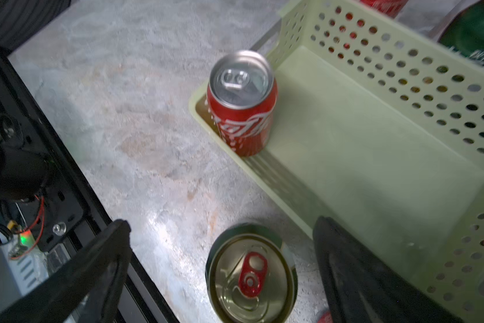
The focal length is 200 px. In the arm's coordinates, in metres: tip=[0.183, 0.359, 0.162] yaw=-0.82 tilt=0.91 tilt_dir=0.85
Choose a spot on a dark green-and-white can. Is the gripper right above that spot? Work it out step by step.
Dark green-and-white can: at (250, 271)
Where the gripper would land: (230, 253)
Offset right in the picture ~ 0.016 m
Offset up in the picture ~ -0.012 m
Picture right, in the arm's axes = (cos(yaw), sin(yaw)) = (cos(-0.82), sin(-0.82)) = (0.682, -0.731)
Picture up, in the arm's axes = (-sin(yaw), cos(yaw)) = (0.731, 0.682)
Move = offset right * picture right + offset up * picture up = 0.016 * (0.682, -0.731) + (-0.012) * (0.731, 0.682) = (0.002, -0.020) m
Goal = tip + move = (0.183, 0.359) + (0.002, -0.020) = (0.185, 0.339) m
Distance to move = sqrt(0.002**2 + (-0.020)**2) = 0.02010 m
Lined up (within 0.02 m)? 0.02010 >= 0.02, so no
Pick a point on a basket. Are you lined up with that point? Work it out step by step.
Basket: at (376, 155)
Where the gripper would land: (230, 253)
Offset right in the picture ~ 0.182 m
Offset up in the picture ~ 0.104 m
Picture right, in the arm's axes = (cos(yaw), sin(yaw)) = (cos(-0.82), sin(-0.82)) = (0.682, -0.731)
Picture up, in the arm's axes = (-sin(yaw), cos(yaw)) = (0.731, 0.682)
Move = offset right * picture right + offset up * picture up = 0.182 * (0.682, -0.731) + 0.104 * (0.731, 0.682) = (0.200, -0.062) m
Goal = tip + move = (0.183, 0.359) + (0.200, -0.062) = (0.383, 0.297) m
Distance to move = sqrt(0.200**2 + (-0.062)**2) = 0.209 m
Lined up (within 0.02 m)? 0.209 >= 0.02, so no
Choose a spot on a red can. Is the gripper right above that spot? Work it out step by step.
Red can: at (243, 85)
Where the gripper would land: (230, 253)
Offset right in the picture ~ 0.016 m
Offset up in the picture ~ 0.127 m
Picture right, in the arm's axes = (cos(yaw), sin(yaw)) = (cos(-0.82), sin(-0.82)) = (0.682, -0.731)
Picture up, in the arm's axes = (-sin(yaw), cos(yaw)) = (0.731, 0.682)
Move = offset right * picture right + offset up * picture up = 0.016 * (0.682, -0.731) + 0.127 * (0.731, 0.682) = (0.104, 0.075) m
Goal = tip + move = (0.183, 0.359) + (0.104, 0.075) = (0.287, 0.434) m
Distance to move = sqrt(0.104**2 + 0.075**2) = 0.128 m
Lined up (within 0.02 m)? 0.128 >= 0.02, so no
